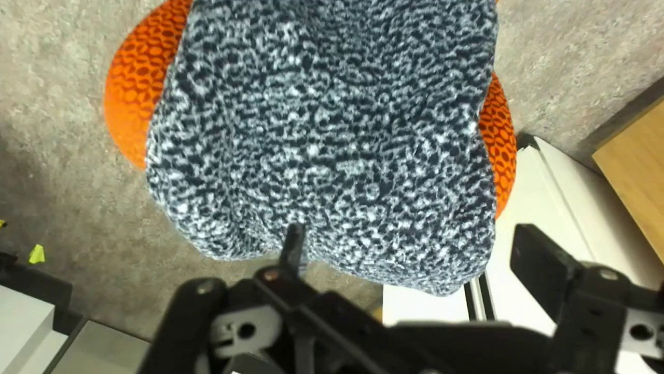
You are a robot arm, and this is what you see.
By my estimate, pixel <574, 143> is 131 centimetres from the camera.
By my estimate, pixel <554, 115> is 126 centimetres from the camera.
By my estimate, pixel <525, 198> is 115 centimetres from the camera.
By my estimate, pixel <138, 307> is 246 centimetres from the camera.
By my estimate, pixel <581, 166> is 128 centimetres from the camera.
By my estimate, pixel <32, 326> is 220 centimetres from the camera.
From the viewpoint of this photo, pixel <555, 34> is 111 centimetres away.
